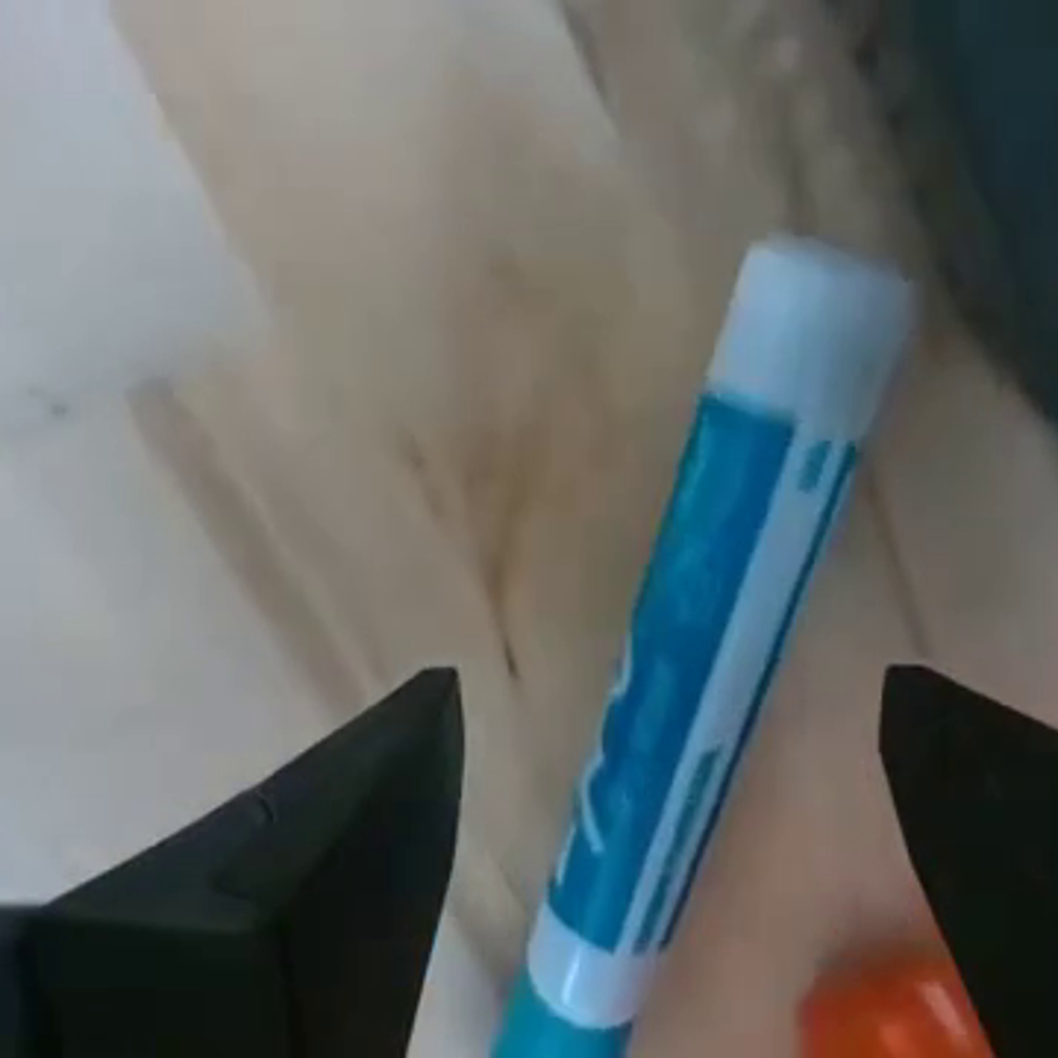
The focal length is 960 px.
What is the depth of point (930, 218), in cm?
10.8
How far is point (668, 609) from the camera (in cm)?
10.5
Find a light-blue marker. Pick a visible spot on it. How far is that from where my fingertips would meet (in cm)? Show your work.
Where the fingertips would meet: at (674, 695), depth ~ 10.9 cm
Light-blue marker: at (703, 636), depth ~ 10.3 cm
Ahead = object depth - fingertip depth = 10.3 - 10.9 = -0.6 cm
Right of the fingertips ~ 0.3 cm
Down from the fingertips ~ -0.7 cm
Straight-line distance = sqrt(ahead**2 + right**2 + down**2) = sqrt((-0.6)**2 + 0.3**2 + (-0.7)**2) = 1.0 cm
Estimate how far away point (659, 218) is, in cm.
10.9
